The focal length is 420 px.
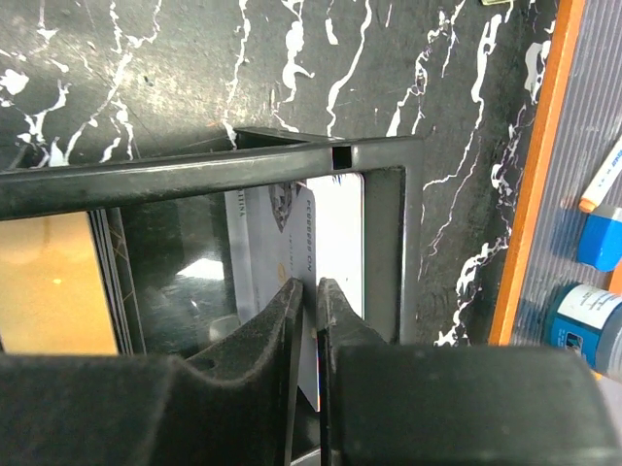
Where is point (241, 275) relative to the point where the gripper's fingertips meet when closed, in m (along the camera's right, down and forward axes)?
(-0.032, 0.001, 0.053)

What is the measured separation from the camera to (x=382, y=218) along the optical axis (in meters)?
0.15

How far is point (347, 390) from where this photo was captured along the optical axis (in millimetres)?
32

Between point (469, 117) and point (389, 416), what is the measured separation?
26.3 cm

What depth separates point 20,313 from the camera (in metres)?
0.13

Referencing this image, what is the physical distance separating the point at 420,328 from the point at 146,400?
275 mm

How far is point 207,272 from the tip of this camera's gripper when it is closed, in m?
0.07

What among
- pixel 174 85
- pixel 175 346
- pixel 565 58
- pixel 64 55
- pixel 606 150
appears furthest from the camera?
pixel 606 150

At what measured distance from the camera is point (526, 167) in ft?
0.90

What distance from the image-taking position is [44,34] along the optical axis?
14.8 cm

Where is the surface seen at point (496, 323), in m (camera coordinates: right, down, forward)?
(0.135, 0.066, 0.299)

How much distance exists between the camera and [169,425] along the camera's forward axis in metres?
0.04

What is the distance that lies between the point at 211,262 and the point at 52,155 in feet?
0.25

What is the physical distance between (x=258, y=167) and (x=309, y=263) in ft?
0.14

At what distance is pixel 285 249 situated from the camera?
15.9 cm

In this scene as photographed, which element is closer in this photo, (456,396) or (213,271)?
(456,396)

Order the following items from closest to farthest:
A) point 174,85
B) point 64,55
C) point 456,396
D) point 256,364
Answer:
point 456,396 → point 256,364 → point 64,55 → point 174,85

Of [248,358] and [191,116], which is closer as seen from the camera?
[248,358]

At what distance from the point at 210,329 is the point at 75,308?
7.6 centimetres

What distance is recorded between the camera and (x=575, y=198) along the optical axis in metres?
0.32

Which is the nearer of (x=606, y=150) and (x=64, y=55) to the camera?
(x=64, y=55)

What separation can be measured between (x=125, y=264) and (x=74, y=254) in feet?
0.14

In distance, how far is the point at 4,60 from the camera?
145 millimetres

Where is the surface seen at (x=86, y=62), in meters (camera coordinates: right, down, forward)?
(-0.081, -0.062, 0.156)

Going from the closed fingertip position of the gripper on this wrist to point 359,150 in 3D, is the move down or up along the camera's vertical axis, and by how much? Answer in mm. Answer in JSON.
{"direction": "up", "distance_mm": 44}

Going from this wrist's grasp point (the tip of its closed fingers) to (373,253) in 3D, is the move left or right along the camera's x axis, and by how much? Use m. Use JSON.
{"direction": "right", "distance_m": 0.024}

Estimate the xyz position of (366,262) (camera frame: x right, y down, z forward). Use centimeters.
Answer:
(2.1, 1.1, 15.5)
